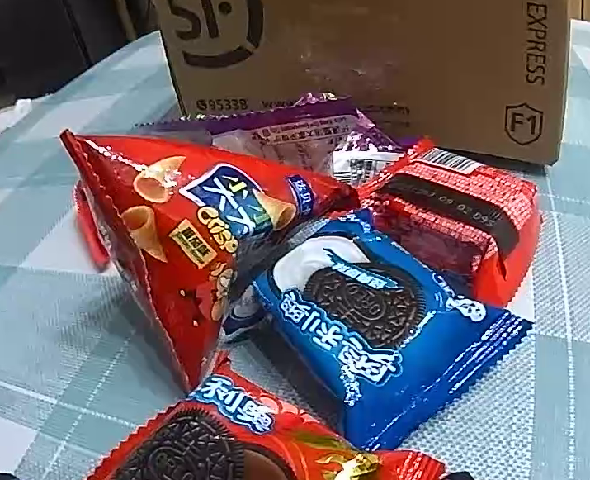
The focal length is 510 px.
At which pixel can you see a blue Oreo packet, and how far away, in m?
(378, 324), 0.133 m

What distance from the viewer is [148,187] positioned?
0.454ft

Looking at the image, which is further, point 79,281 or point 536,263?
point 79,281

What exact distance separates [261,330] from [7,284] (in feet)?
0.457

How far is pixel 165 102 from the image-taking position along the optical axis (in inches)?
14.84

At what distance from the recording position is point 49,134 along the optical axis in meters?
0.382

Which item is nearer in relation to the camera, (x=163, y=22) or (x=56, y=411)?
(x=56, y=411)

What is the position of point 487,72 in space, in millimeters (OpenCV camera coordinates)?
(85, -76, 204)

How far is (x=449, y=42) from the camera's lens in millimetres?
203

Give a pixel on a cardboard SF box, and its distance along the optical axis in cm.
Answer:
[370,35], 21.5 cm

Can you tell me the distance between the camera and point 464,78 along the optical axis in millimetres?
211

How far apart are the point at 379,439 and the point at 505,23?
0.564 ft

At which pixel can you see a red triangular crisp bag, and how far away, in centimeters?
(181, 233), 13.9 centimeters

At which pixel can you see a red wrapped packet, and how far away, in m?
[462,216], 0.162 m

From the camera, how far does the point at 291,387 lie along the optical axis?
14.9 centimetres

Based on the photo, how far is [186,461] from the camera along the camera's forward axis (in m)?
0.102

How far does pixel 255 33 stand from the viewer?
23.5 cm

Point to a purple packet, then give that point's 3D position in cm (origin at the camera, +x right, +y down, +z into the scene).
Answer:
[289, 126], at (-0.1, -4.1, 18.0)

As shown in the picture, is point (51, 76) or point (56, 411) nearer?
point (56, 411)

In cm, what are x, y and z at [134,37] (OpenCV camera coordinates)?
(-64.9, -89.7, 198.4)

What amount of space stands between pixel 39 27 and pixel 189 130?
2.145 meters

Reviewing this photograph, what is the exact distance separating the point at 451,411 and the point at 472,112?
14.1 centimetres
